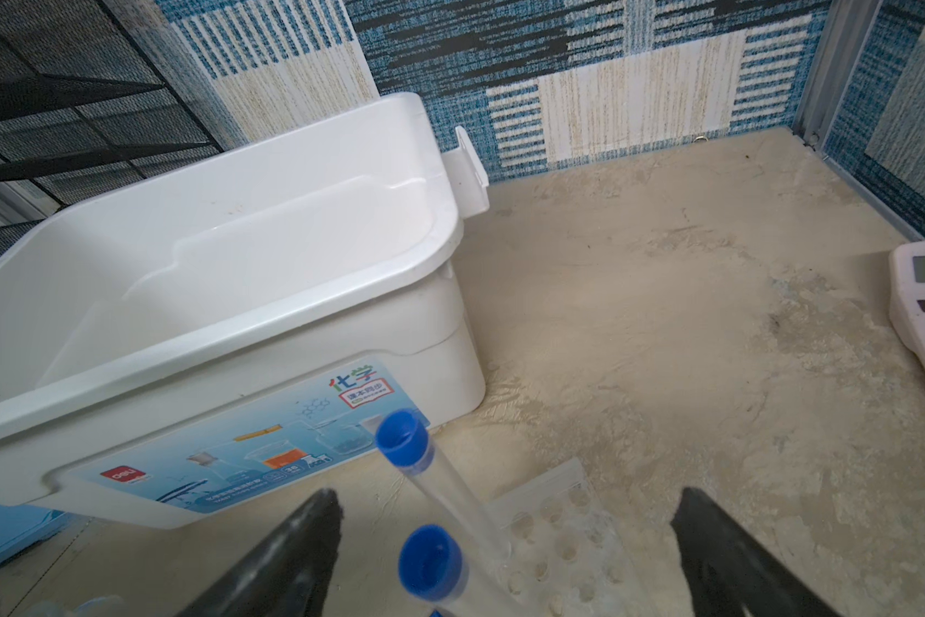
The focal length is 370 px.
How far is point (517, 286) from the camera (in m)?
0.391
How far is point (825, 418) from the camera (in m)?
0.253
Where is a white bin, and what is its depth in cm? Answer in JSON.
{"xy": [165, 364], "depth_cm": 16.2}
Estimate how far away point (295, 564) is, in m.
0.076
